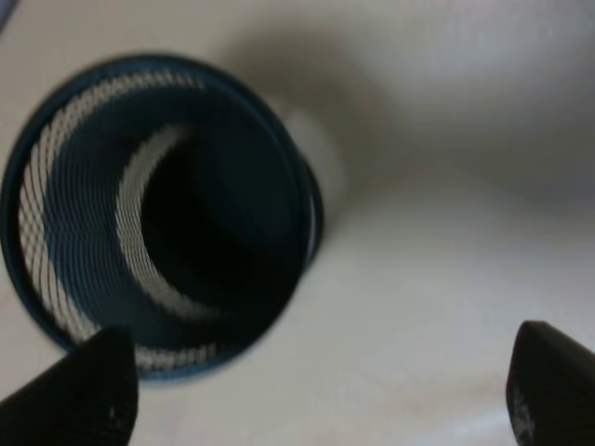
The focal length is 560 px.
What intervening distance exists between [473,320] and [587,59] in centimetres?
12.1

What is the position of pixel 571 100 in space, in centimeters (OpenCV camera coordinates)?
(11.7, -5.1, 24.3)

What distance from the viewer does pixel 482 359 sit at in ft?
0.811

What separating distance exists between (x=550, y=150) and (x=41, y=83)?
232 millimetres

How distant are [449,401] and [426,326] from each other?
1.34 inches

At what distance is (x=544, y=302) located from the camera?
244 millimetres

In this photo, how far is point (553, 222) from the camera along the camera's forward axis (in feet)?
0.800

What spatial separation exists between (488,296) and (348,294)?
0.060m

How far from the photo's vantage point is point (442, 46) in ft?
0.812

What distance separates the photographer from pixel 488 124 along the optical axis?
0.808ft

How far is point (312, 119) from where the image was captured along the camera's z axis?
254mm

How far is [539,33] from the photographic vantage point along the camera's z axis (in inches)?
9.60

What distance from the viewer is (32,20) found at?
0.879 ft

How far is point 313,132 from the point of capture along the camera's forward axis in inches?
10.00

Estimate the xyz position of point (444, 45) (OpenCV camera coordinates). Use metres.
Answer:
(0.064, -0.076, 0.247)

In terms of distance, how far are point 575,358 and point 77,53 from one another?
24.8cm

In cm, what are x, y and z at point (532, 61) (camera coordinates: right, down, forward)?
(10.1, -6.8, 24.4)

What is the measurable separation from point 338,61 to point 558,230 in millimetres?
120
